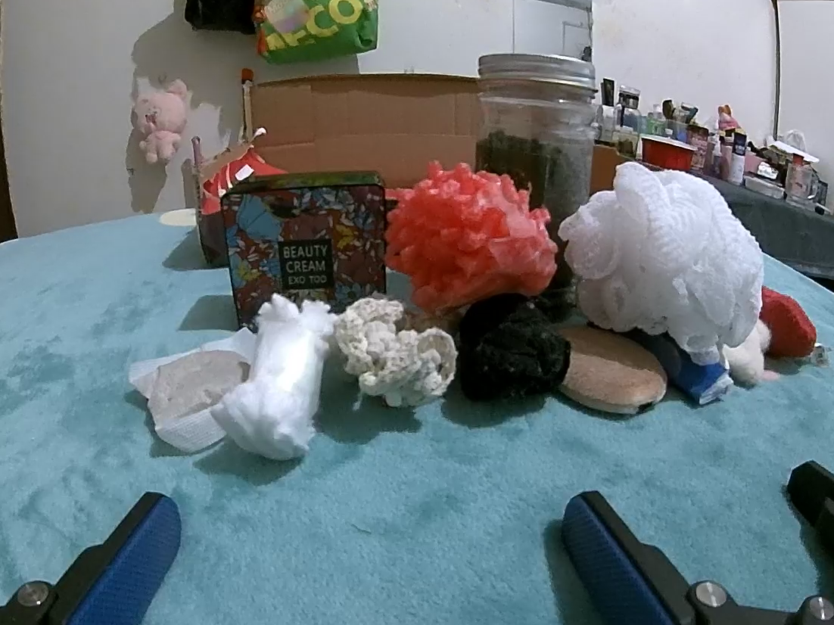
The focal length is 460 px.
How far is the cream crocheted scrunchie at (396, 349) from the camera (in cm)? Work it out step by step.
True size: about 3.8 cm
Opposite edges: (336, 319), (446, 390)
Size in the image = sqrt((446 - 336)^2 + (390 - 319)^2) = 131 px
Depth = focal length * true size / size in the image = 460 * 3.8 / 131 = 13.3 cm
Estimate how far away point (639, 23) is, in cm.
106.6
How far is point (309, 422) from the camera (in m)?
0.127
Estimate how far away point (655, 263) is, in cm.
13.7
